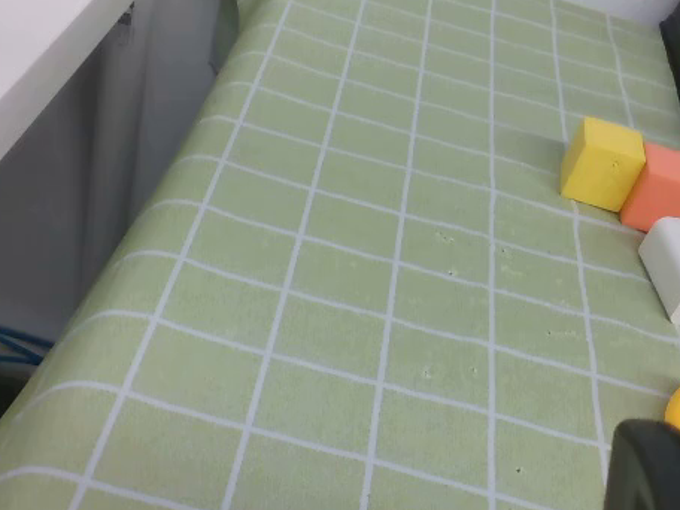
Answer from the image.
[INFO] deeper object, the spot at pixel <225, 143> vs the spot at pixel <427, 449>: spot at pixel <225, 143>
[INFO] deeper object, the spot at pixel <35, 439> vs the spot at pixel <78, 190>: spot at pixel <78, 190>
[INFO] deeper object, the spot at pixel <309, 395> vs the spot at pixel <367, 17>: spot at pixel <367, 17>
[INFO] the spot at pixel <367, 17> distance from the spot at pixel <427, 449> (cm): 37
[INFO] depth of the spot at pixel <176, 233> (cm): 41
